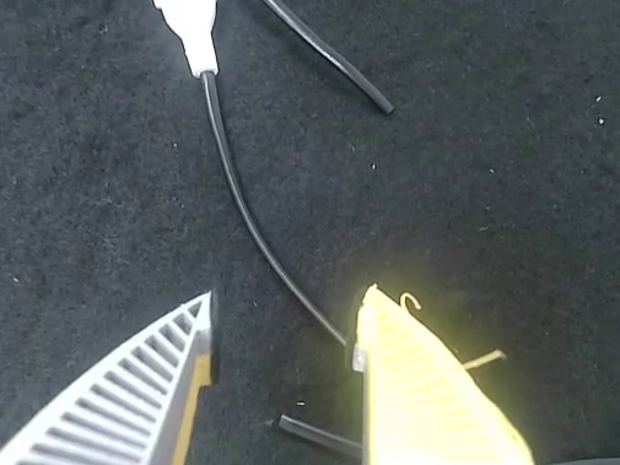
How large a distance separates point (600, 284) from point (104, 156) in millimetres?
173

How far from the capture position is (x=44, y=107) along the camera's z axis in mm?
182

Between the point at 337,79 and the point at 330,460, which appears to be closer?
the point at 330,460

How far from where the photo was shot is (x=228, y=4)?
0.209 meters

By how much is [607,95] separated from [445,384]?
7.17 inches

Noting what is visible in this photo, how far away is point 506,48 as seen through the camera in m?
0.227

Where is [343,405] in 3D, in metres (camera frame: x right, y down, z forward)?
(0.010, 0.052, 0.169)

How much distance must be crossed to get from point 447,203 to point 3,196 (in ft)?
0.482

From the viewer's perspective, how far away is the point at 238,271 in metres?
0.176

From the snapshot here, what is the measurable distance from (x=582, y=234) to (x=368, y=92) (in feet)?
0.297

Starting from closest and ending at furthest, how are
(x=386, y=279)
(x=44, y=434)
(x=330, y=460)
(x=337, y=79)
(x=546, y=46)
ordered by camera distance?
(x=44, y=434)
(x=330, y=460)
(x=386, y=279)
(x=337, y=79)
(x=546, y=46)

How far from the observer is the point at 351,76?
7.95 inches

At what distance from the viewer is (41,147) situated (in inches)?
6.97

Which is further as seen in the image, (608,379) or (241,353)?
(608,379)

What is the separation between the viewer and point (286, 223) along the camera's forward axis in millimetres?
185

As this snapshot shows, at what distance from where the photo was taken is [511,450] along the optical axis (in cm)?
8.1

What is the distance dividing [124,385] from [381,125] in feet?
0.459

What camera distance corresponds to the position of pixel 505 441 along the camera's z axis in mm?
83

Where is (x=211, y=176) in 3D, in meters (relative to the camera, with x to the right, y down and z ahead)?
(-0.033, -0.019, 0.184)

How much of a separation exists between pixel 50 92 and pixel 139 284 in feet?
0.242

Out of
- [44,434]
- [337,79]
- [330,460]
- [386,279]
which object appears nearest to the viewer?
[44,434]

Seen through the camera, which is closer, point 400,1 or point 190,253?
point 190,253

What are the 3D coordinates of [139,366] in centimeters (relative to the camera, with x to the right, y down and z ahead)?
(-3.0, 2.4, 9.8)
